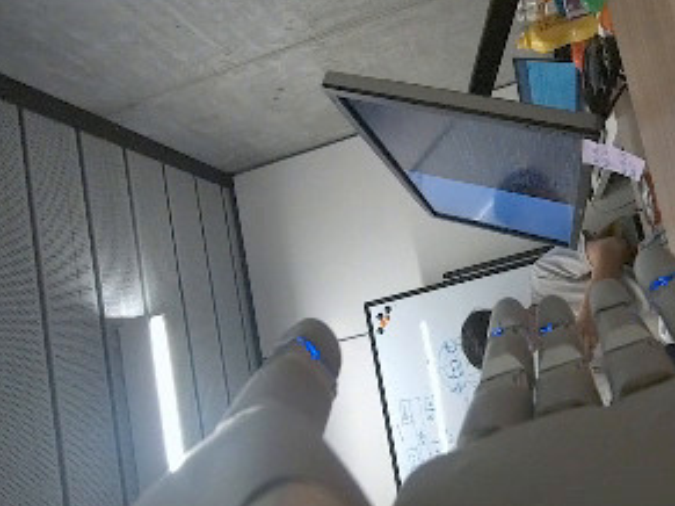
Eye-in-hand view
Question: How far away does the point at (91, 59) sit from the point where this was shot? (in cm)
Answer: about 177cm

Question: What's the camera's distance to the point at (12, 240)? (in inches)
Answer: about 66in

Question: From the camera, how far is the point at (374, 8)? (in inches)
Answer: about 66in

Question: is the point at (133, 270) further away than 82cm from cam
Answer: yes

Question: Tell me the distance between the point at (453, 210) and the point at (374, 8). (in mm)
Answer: about 838mm

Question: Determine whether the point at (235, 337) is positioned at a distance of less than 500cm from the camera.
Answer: yes

